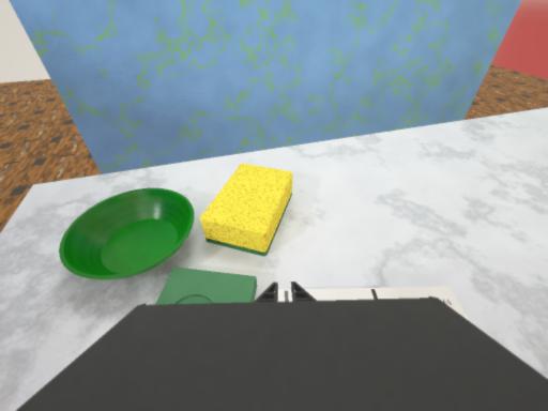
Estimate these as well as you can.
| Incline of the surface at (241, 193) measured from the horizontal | 0° |
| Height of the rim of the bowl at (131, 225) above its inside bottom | 28 mm |
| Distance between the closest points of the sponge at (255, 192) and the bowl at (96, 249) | 7 mm |
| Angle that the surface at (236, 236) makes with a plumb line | 0° |
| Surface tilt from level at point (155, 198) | 56° |
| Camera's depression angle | 41° |
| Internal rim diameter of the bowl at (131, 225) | 117 mm |
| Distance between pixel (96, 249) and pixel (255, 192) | 175 mm |
